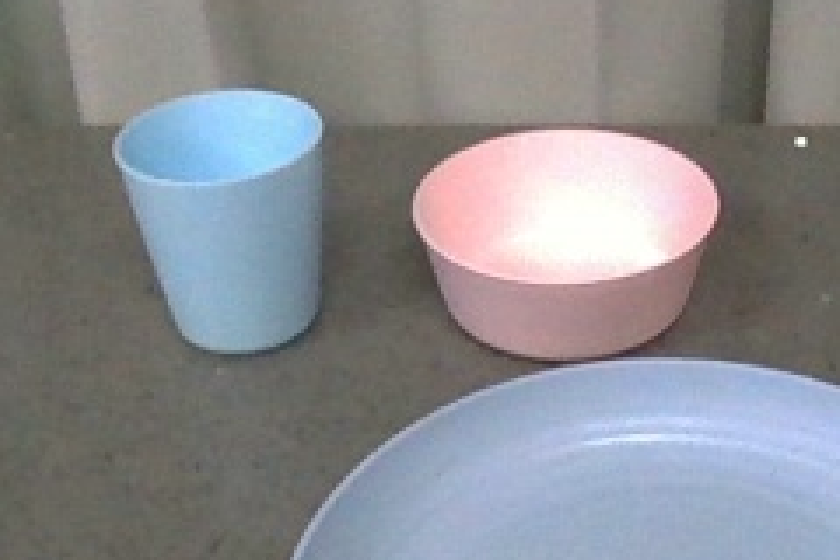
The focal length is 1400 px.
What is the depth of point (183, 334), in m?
0.546
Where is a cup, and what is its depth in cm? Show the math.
Pixel: (239, 288)
Opposite edges: (220, 92), (220, 351)
Apparent size = 351 − 92 = 259 px
Real size ≈ 10.1 cm
Distance from the camera = focal length × real size / apparent size = 1400 × 10.1 / 259 = 54.6 cm
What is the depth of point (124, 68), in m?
0.699
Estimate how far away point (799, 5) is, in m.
0.673
